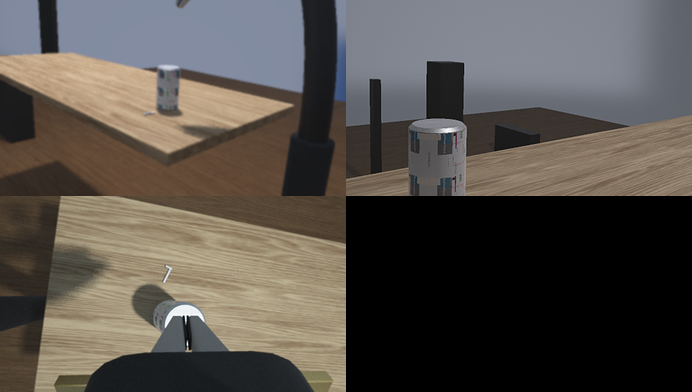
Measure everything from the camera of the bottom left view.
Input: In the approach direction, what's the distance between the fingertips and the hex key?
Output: 0.276 metres
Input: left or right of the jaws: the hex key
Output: left
